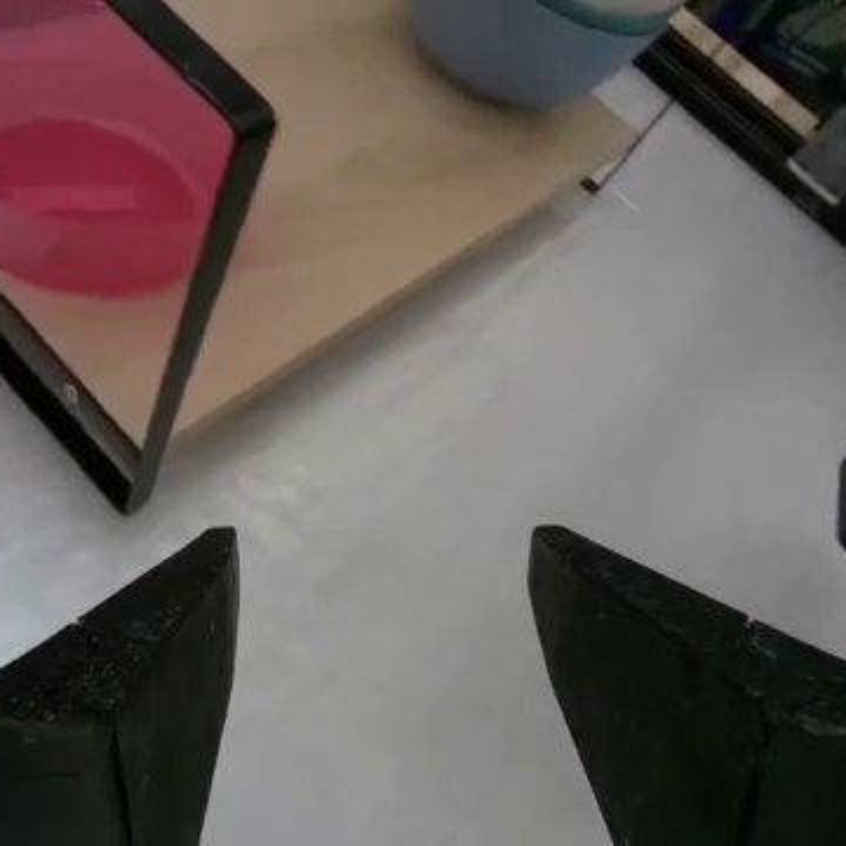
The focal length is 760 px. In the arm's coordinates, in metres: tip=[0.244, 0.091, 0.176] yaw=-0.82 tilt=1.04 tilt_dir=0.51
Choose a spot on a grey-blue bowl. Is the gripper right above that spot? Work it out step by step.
Grey-blue bowl: pixel (532, 50)
Spot straight below the gripper: (146, 800)
Gap right in the picture ≈ 0.125 m
Gap up in the picture ≈ 0.336 m
Picture right, in the arm's axes = (cos(yaw), sin(yaw)) = (cos(-0.82), sin(-0.82)) = (0.682, -0.731)
Picture up, in the arm's axes = (-sin(yaw), cos(yaw)) = (0.731, 0.682)
Move = gap right × picture right + gap up × picture up = 0.125 × (0.682, -0.731) + 0.336 × (0.731, 0.682) = (0.331, 0.138) m
Goal = tip + move = (0.244, 0.091) + (0.331, 0.138) = (0.575, 0.229) m
Length of the move = √(0.331² + 0.138²) = 0.359 m
Lined up (within 0.02 m)? 0.359 ≥ 0.02, so no
